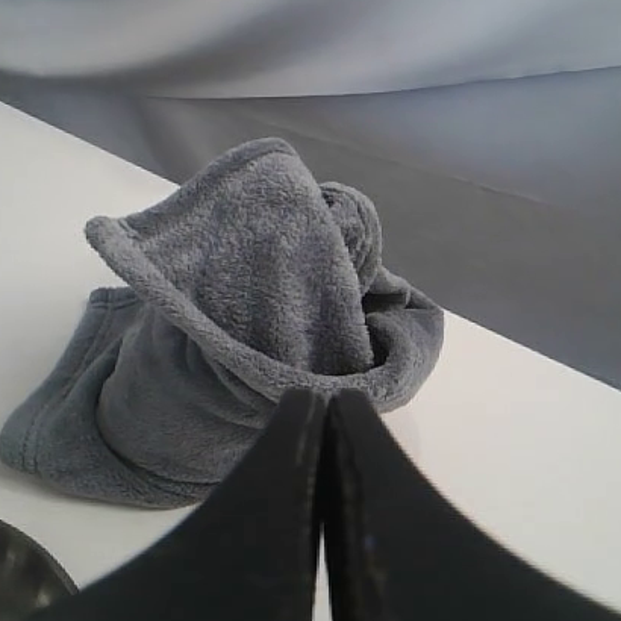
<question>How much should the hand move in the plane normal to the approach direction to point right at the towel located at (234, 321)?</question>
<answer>It's 4.0cm to the left and 8.0cm down in the gripper's frame.</answer>
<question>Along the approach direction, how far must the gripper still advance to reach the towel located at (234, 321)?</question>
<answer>Something like 24.3cm.</answer>
